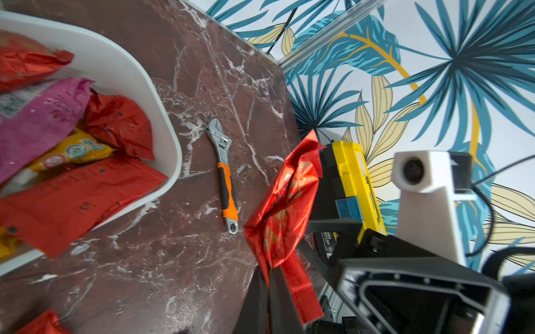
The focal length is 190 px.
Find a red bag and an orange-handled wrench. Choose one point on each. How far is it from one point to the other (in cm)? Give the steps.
Red bag: at (49, 213), depth ≈ 12.6 cm
Orange-handled wrench: at (221, 142), depth ≈ 35.9 cm
Gap in the image plane ≈ 9.6 cm
Depth gap = 35.9 - 12.6 = 23.3 cm
Distance = √(gap in the image plane² + depth gap²) = √(9.6² + 23.3²) = 25.2 cm
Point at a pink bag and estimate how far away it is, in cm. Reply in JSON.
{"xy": [62, 100], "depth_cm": 16.2}
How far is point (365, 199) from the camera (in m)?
0.493
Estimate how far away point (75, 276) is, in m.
0.178
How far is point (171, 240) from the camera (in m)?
0.254
